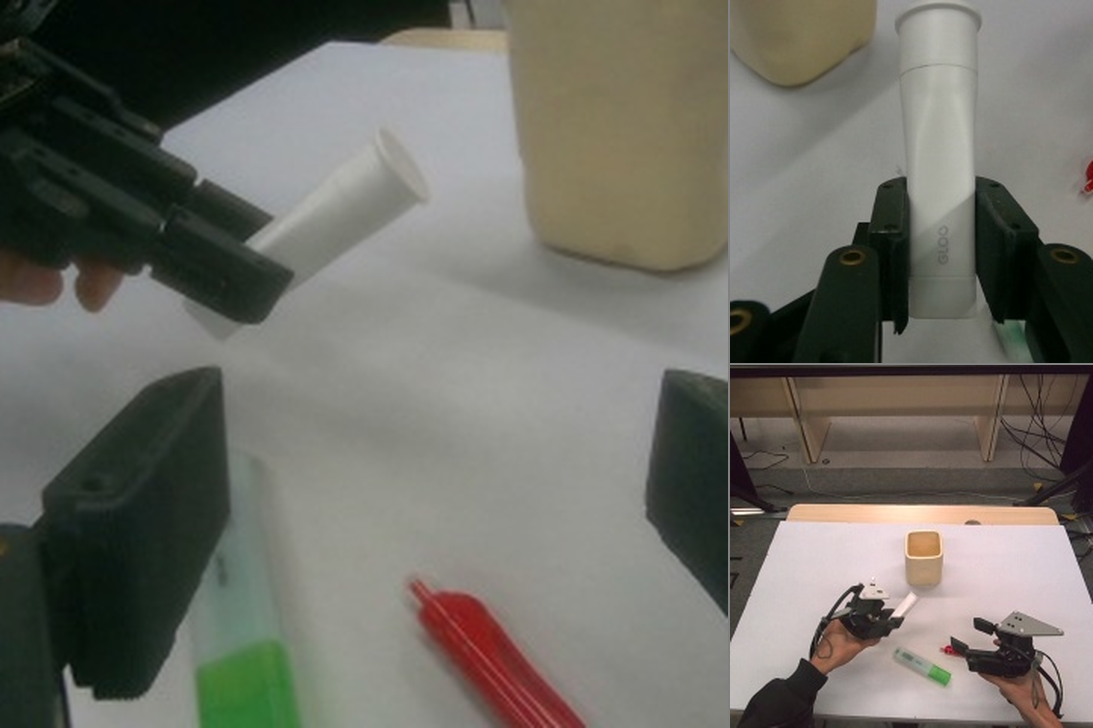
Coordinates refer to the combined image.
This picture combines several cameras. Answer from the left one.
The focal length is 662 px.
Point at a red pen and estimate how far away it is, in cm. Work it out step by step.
Location: (492, 653)
Opposite edges: (467, 679), (511, 642)
Size in the image = sqrt((511 - 467)^2 + (679 - 642)^2) = 57 px
Real size ≈ 1.4 cm
Distance = focal length * real size / size in the image = 662 * 1.4 / 57 = 16.3 cm
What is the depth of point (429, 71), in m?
0.500
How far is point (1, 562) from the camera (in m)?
0.062
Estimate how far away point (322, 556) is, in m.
0.207
